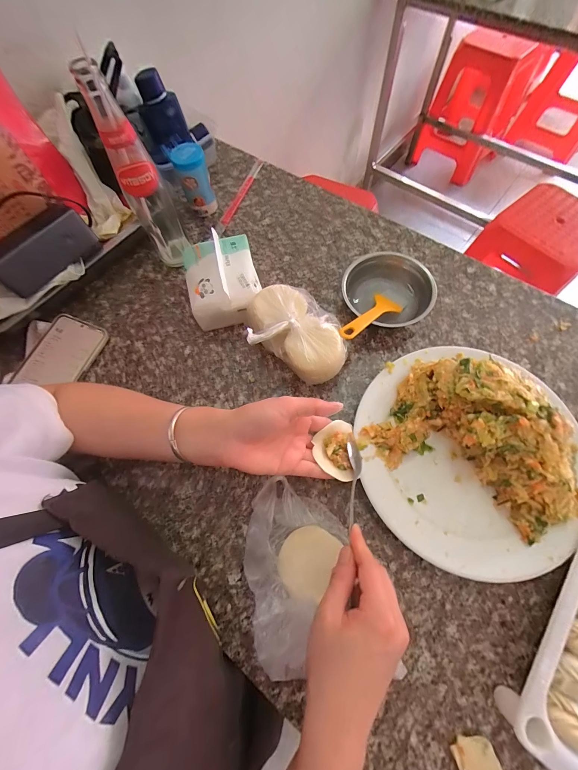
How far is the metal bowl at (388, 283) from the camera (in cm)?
40.7
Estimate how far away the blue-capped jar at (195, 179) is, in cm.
47.7
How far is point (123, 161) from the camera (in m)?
0.350
